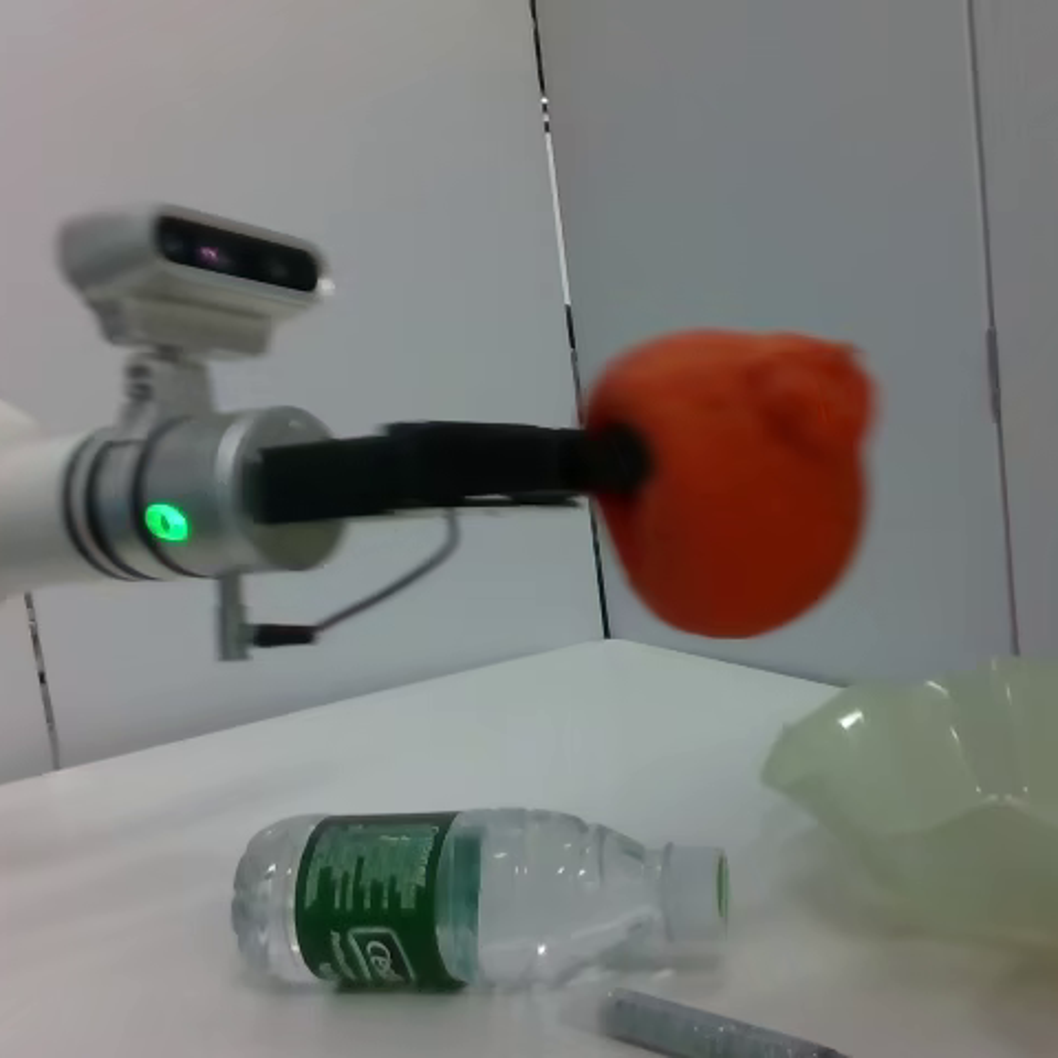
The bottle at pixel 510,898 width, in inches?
Just about 2.3 in.
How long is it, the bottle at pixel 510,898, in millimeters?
I make the bottle at pixel 510,898 about 180 mm.
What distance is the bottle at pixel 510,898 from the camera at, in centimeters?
I'd say 46.5 cm.
